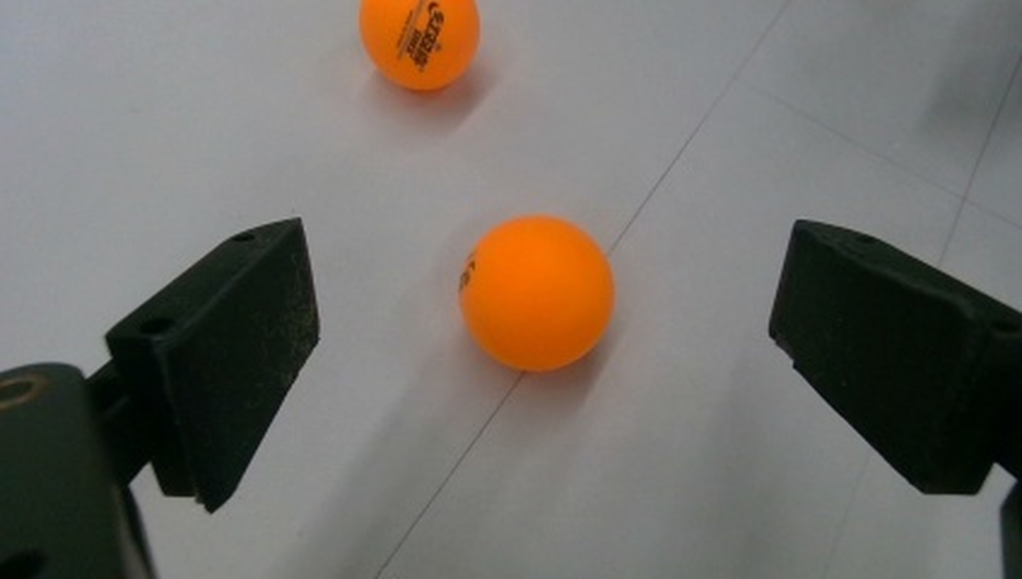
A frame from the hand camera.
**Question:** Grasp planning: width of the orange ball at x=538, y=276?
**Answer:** 3.7 centimetres

